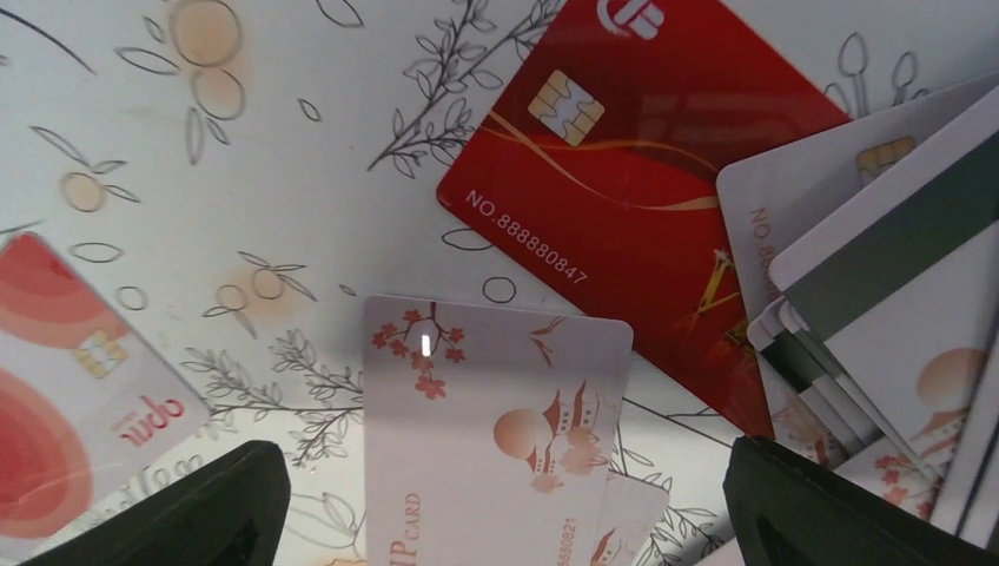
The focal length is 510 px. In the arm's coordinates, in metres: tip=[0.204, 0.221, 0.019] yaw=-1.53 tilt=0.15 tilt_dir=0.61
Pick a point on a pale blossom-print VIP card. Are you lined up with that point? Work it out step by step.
Pale blossom-print VIP card: pixel (494, 382)
Where the gripper would land: (517, 426)
Error right in the picture ≈ -0.005 m
Error up in the picture ≈ 0.011 m
Picture right, in the arm's axes = (cos(yaw), sin(yaw)) = (cos(-1.53), sin(-1.53)) = (0.041, -0.999)
Picture up, in the arm's axes = (-sin(yaw), cos(yaw)) = (0.999, 0.041)
Move = error right × picture right + error up × picture up = -0.005 × (0.041, -0.999) + 0.011 × (0.999, 0.041) = (0.011, 0.005) m
New position = tip + move = (0.204, 0.221) + (0.011, 0.005) = (0.215, 0.226) m
Length of the move = √(0.011² + 0.005²) = 0.012 m
Lined up (within 0.02 m)? 0.012 < 0.02, so yes
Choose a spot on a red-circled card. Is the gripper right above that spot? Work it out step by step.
Red-circled card: pixel (654, 94)
Where the gripper would land: (517, 426)
Error right in the picture ≈ 0.024 m
Error up in the picture ≈ 0.066 m
Picture right, in the arm's axes = (cos(yaw), sin(yaw)) = (cos(-1.53), sin(-1.53)) = (0.041, -0.999)
Picture up, in the arm's axes = (-sin(yaw), cos(yaw)) = (0.999, 0.041)
Move = error right × picture right + error up × picture up = 0.024 × (0.041, -0.999) + 0.066 × (0.999, 0.041) = (0.067, -0.021) m
New position = tip + move = (0.204, 0.221) + (0.067, -0.021) = (0.271, 0.200) m
Length of the move = √(0.067² + (-0.021)²) = 0.070 m
Lined up (within 0.02 m)? 0.070 ≥ 0.02, so no
